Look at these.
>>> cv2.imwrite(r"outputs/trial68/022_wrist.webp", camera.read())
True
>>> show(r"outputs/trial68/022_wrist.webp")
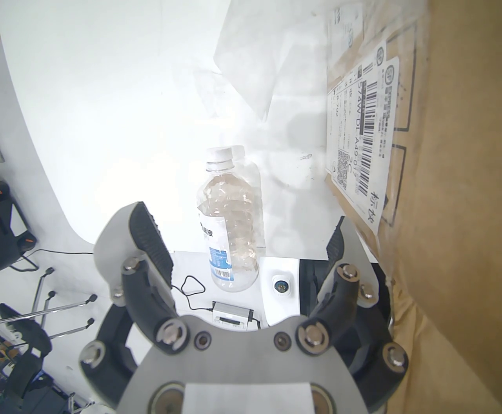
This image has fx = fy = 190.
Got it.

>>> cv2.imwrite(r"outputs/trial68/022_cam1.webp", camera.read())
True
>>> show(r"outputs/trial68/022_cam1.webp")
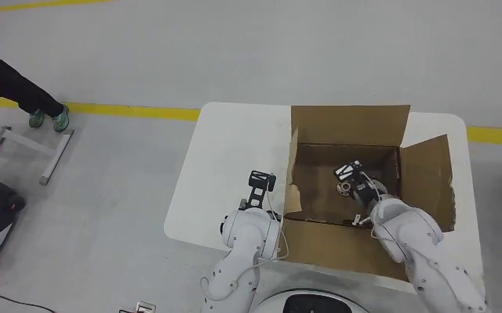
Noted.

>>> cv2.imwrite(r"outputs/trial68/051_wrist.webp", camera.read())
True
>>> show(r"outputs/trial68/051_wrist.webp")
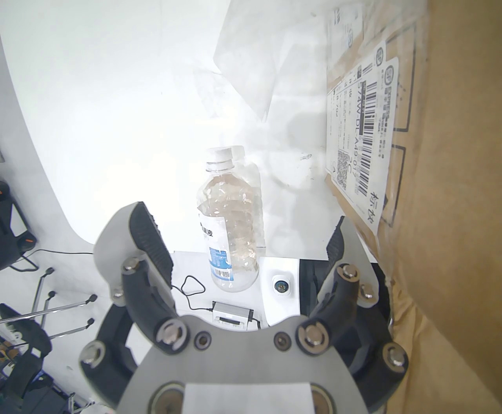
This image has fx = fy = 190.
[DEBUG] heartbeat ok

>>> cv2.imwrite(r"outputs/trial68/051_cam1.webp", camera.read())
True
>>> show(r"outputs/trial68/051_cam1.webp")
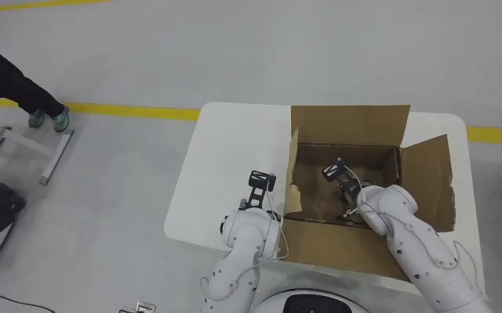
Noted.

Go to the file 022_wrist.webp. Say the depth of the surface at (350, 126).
The surface at (350, 126) sits about 5 inches away.

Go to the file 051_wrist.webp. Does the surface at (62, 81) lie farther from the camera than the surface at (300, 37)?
yes

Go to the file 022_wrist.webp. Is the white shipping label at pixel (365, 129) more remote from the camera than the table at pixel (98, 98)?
no

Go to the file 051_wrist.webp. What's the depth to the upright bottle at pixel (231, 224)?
About 8 inches from the camera.

